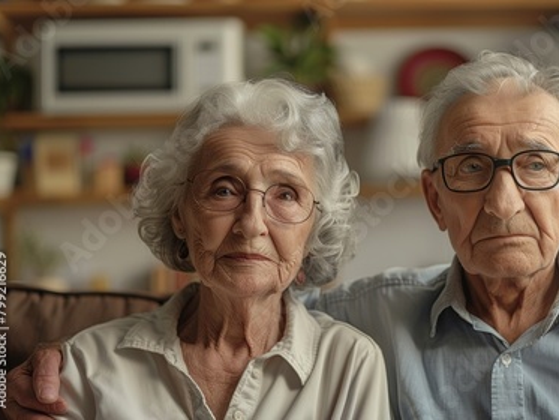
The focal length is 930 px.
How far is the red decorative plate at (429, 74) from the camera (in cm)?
389.3
